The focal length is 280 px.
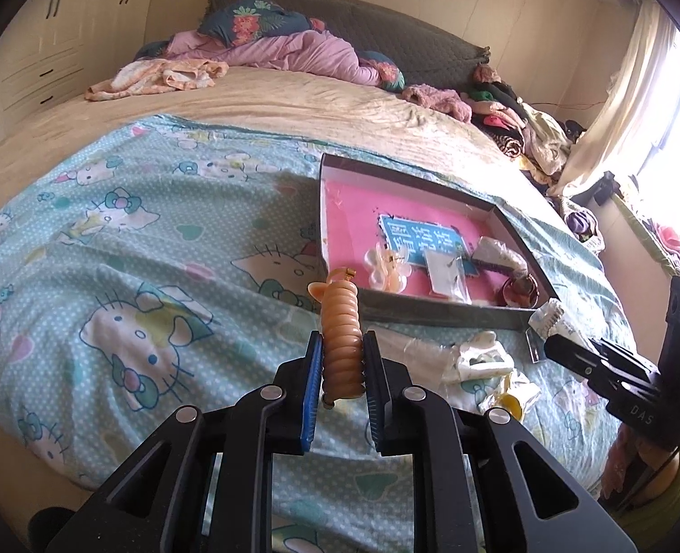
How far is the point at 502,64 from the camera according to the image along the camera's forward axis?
148.0 cm

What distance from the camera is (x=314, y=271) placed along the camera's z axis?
249 mm

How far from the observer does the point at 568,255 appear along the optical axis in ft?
1.628

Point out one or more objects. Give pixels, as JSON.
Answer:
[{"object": "flat clear bag", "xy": [414, 348]}, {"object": "orange spiral hair tie", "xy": [341, 343]}]

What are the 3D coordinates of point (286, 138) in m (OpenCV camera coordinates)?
(-0.091, -0.235, 0.428)

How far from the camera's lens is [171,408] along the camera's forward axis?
139 millimetres

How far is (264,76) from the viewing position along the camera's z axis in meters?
0.895

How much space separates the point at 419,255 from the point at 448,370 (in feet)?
0.452

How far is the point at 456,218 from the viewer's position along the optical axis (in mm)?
390

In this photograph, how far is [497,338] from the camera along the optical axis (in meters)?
0.253

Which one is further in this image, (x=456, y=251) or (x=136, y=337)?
(x=456, y=251)

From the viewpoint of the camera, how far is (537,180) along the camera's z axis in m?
1.430

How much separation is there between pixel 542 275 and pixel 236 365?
373 millimetres

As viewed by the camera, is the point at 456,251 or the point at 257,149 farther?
the point at 257,149

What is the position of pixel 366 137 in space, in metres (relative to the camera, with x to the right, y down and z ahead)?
(0.057, -0.305, 0.552)

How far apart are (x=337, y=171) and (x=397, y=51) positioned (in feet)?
5.980

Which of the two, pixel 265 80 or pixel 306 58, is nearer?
pixel 265 80

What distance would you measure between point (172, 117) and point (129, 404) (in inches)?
18.96
